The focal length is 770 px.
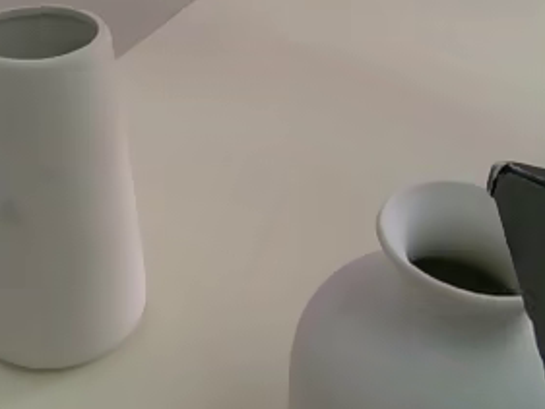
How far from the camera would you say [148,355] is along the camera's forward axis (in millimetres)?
323

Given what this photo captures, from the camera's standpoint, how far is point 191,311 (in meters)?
0.35

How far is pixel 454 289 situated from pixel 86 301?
165 mm

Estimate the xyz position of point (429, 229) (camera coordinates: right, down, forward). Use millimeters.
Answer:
(41, 6, 211)

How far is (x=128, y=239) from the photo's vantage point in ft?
1.01

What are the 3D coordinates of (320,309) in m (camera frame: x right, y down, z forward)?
(0.012, 0.028, 0.209)

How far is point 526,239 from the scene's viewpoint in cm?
9.9

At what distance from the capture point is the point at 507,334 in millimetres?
184

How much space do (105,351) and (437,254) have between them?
0.519 feet

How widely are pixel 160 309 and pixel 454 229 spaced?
0.17 m

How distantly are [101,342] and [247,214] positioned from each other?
122mm

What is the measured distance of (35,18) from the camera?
0.909 feet

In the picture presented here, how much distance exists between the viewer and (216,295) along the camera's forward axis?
35.6 centimetres

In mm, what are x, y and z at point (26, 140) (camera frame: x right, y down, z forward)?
(-84, -22, 253)

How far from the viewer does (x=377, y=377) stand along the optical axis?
19.0cm

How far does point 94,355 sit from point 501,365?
0.18m

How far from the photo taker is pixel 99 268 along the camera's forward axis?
0.29 metres
